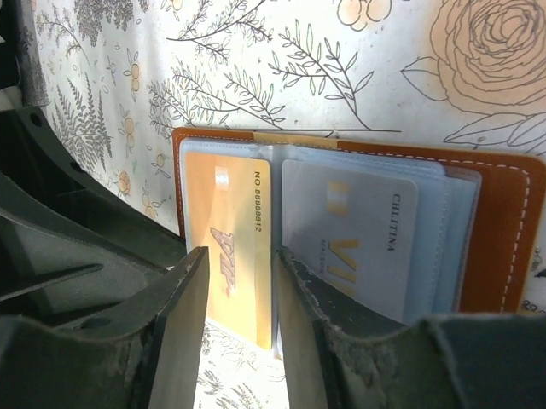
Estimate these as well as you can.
Tell me the along-axis distance from the gripper's tips to the yellow-gold credit card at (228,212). (Unit: cm) No need to be exact. Write numbers in words. -> Two centimetres
my fingertips and the brown card holder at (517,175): how far apart (cm)? No need to be exact. Write numbers in words. -> Nine centimetres
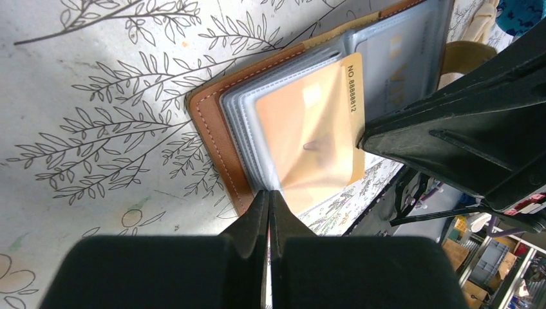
Tell me the along-axis distance from the gripper's tips to the blue patterned cloth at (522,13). (Unit: cm) No need to be exact. Write numbers in words. -> Twenty-four centimetres
